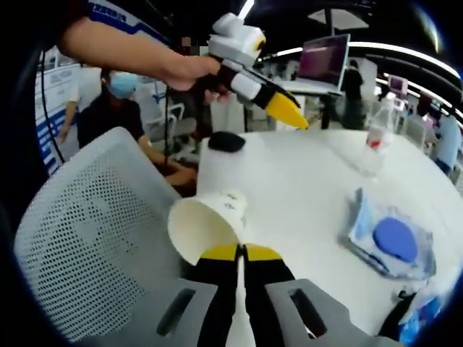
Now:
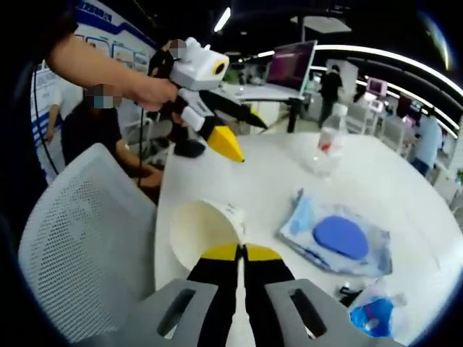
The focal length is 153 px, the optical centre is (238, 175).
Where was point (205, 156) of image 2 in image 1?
[243, 151]
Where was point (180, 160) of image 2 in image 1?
[216, 154]
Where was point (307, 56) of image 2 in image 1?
[342, 50]
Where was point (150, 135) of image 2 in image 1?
[174, 132]
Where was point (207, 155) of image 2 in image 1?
[247, 149]
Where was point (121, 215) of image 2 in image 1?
[146, 220]
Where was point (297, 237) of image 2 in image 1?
[362, 242]
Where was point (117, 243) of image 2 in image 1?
[141, 258]
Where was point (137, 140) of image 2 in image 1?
[162, 136]
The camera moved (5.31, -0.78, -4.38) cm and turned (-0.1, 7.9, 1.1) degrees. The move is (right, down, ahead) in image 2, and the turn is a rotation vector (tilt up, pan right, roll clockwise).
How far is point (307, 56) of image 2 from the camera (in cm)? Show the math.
Match in image 1: (342, 50)
Lens distortion: too large to triangulate
Estimated depth ~ 38.0 cm
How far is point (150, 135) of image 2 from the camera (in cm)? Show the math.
Match in image 1: (174, 132)
Lens distortion: too large to triangulate
Estimated depth ~ 129.2 cm
